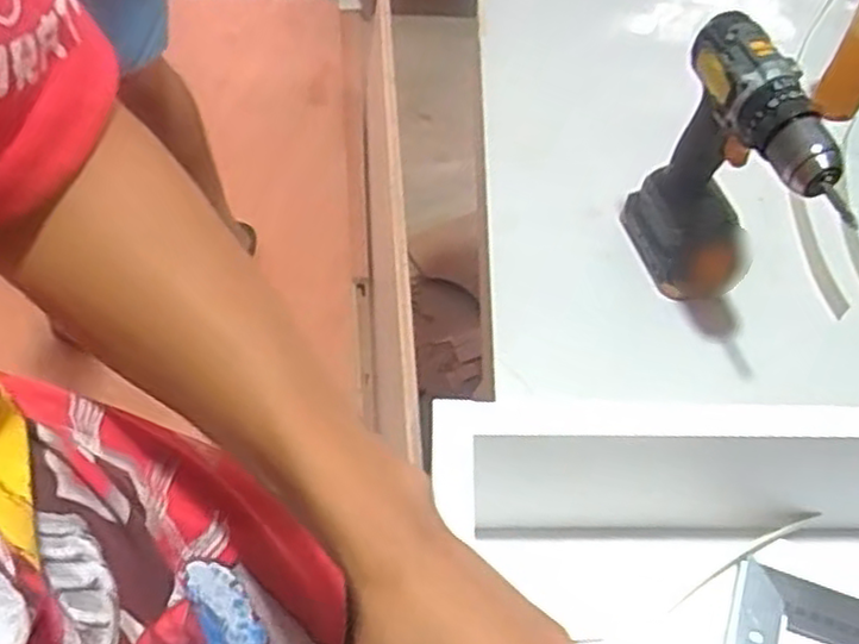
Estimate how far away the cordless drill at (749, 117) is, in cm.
66.1
